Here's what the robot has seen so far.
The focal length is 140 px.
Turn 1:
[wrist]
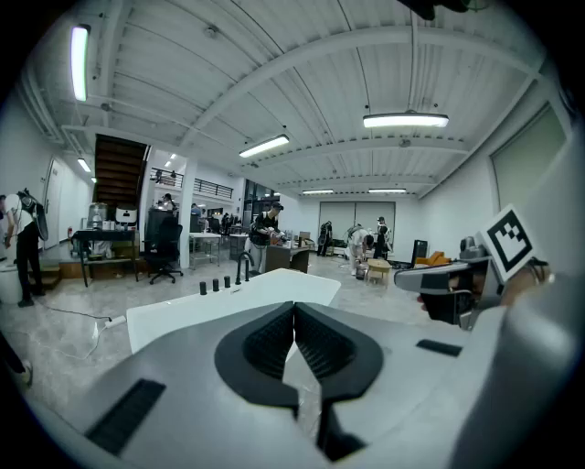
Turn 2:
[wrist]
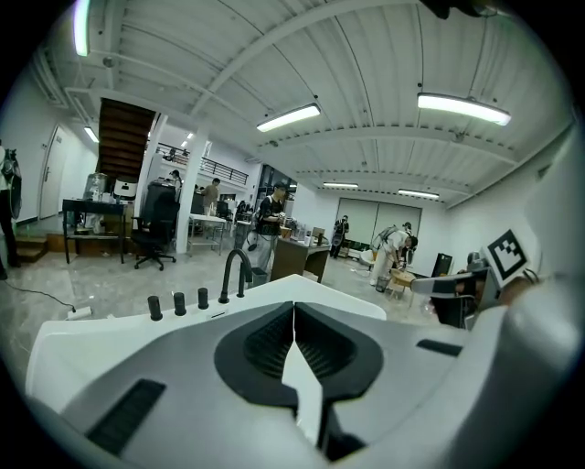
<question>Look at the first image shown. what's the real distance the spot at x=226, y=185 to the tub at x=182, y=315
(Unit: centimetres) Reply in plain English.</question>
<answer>It comes to 612cm.</answer>
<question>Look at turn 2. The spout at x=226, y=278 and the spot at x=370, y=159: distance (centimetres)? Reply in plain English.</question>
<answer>The distance is about 388cm.</answer>
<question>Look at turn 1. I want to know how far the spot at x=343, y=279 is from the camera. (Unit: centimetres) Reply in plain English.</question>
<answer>Close to 310cm.</answer>
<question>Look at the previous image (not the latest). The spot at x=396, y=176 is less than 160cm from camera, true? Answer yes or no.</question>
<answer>no</answer>
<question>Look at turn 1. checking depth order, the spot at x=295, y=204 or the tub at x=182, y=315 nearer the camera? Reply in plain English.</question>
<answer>That would be the tub at x=182, y=315.</answer>
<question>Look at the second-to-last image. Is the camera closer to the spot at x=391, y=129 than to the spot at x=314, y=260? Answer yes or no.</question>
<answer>yes</answer>
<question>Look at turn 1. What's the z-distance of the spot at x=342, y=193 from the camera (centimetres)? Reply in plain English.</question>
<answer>About 548cm from the camera.</answer>
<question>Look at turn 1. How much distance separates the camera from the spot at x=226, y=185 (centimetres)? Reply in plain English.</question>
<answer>The depth is 564cm.</answer>
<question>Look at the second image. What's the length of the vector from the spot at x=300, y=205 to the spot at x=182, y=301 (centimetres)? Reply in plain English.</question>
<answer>It's about 573cm.</answer>
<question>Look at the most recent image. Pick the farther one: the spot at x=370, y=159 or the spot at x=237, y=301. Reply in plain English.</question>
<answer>The spot at x=370, y=159, by depth.</answer>
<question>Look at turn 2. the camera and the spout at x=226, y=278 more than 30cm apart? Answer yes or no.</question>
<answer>yes</answer>
